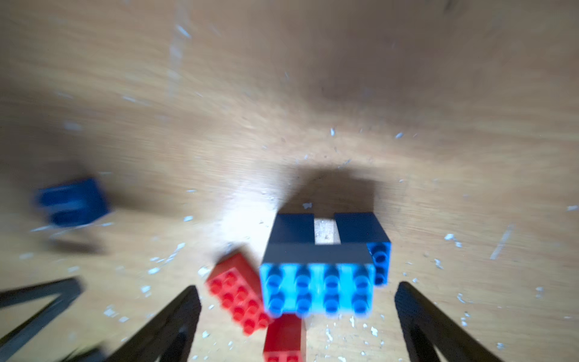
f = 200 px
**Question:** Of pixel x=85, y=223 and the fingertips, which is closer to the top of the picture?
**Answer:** Pixel x=85, y=223

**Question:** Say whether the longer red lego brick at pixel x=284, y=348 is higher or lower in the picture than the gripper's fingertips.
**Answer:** Lower

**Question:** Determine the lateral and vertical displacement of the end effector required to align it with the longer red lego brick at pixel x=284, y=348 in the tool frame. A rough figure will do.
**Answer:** 1 cm left, then 10 cm down

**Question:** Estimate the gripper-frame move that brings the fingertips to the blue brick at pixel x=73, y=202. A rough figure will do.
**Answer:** 17 cm left, then 0 cm up, then 7 cm forward

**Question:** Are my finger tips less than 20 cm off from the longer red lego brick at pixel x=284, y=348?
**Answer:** Yes

